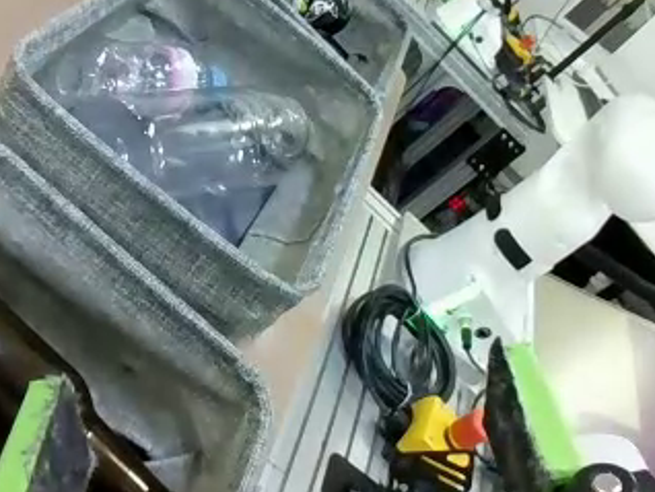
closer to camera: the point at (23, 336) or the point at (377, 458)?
Should be the point at (23, 336).
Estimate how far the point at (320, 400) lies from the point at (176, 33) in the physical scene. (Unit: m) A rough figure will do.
~0.39 metres
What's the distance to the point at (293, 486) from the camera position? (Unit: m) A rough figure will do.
Around 0.67 metres.
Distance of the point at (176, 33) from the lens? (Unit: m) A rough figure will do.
Roughly 0.63 metres from the viewpoint.
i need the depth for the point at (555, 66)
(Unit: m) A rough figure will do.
2.20 metres or so.
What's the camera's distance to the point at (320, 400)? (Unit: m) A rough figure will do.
I'd estimate 0.76 metres.
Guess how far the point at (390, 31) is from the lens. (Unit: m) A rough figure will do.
I'd say 0.93 metres.
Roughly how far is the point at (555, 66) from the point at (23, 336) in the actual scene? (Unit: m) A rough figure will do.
roughly 2.13 metres
